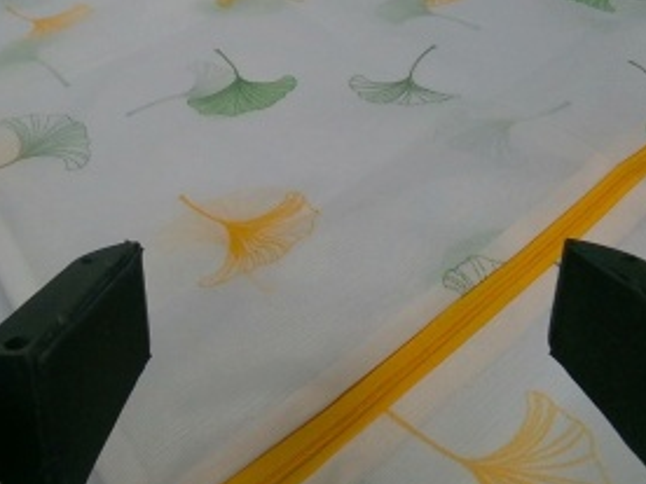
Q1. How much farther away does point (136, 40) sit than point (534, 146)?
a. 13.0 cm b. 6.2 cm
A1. b

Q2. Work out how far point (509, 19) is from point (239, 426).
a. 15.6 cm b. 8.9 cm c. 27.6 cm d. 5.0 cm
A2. c

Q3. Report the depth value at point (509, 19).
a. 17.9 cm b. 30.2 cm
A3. b

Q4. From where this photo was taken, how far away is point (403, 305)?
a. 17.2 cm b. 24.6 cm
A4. a

